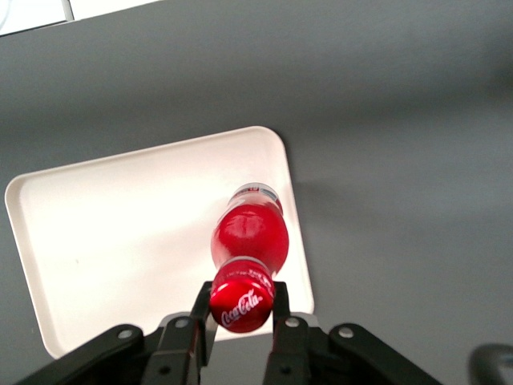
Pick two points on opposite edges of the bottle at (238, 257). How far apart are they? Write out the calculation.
Real span ~ 4.4 cm
Edges: (212, 257), (285, 258)
Span in the image = sqrt((285 - 212)**2 + (258 - 257)**2) = 73 px
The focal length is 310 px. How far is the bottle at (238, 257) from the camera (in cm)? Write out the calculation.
Distance = focal length * real span / span in the image = 310 * 4.4 / 73 = 18.7 cm
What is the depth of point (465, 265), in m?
0.39
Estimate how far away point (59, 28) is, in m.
0.38
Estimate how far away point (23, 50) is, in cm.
38.8
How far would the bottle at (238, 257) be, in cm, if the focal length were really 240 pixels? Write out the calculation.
Distance = focal length * real span / span in the image = 240 * 4.4 / 73 = 14.5 cm
